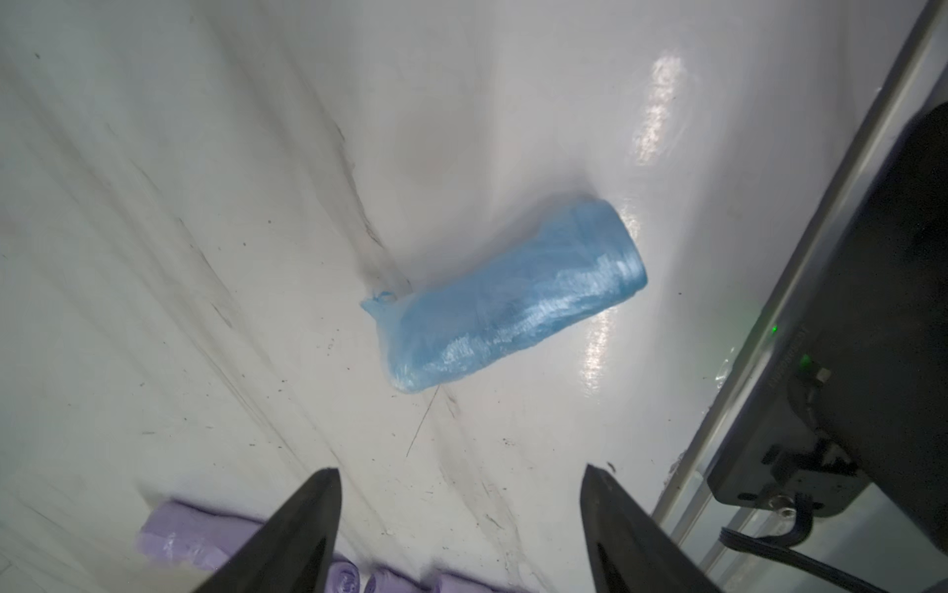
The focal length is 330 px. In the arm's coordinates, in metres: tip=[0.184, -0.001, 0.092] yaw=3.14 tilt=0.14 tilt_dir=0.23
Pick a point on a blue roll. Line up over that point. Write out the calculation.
Blue roll: at (452, 328)
Where the gripper would land: (482, 371)
Error right in the picture ≈ -0.012 m
Error up in the picture ≈ 0.019 m
Picture right, in the arm's axes = (cos(yaw), sin(yaw)) = (cos(3.14), sin(3.14)) = (-1.000, 0.002)
Picture up, in the arm's axes = (-sin(yaw), cos(yaw)) = (-0.002, -1.000)
Move = error right · picture right + error up · picture up = -0.012 · (-1.000, 0.002) + 0.019 · (-0.002, -1.000) = (0.012, -0.019) m
New position = tip + move = (0.184, -0.001) + (0.012, -0.019) = (0.196, -0.020) m
Length of the move = √(0.012² + (-0.019)²) = 0.022 m
Lined up to begin with (within 0.02 m)? 0.022 ≥ 0.02, so no
